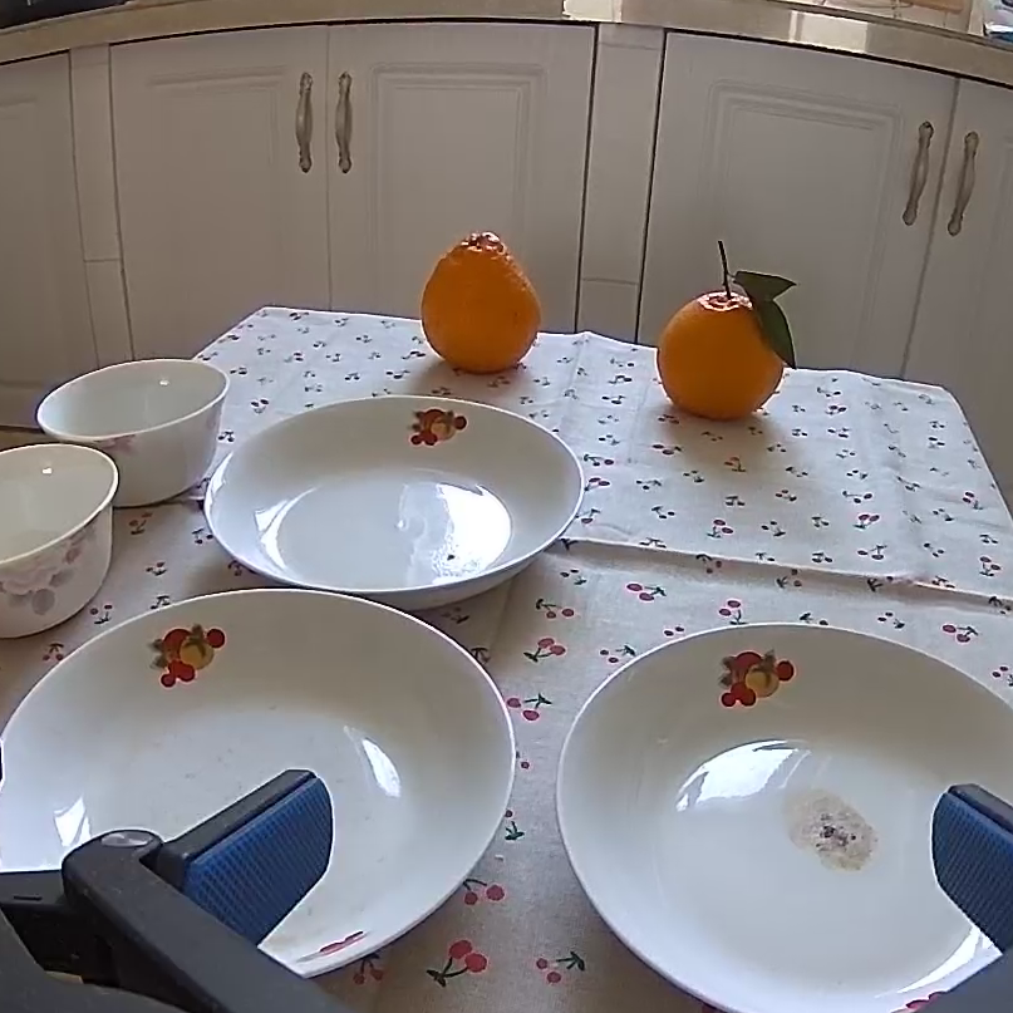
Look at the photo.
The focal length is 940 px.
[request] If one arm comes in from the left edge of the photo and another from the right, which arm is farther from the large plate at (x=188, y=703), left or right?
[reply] Right
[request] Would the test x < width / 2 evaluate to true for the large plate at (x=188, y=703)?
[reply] Yes
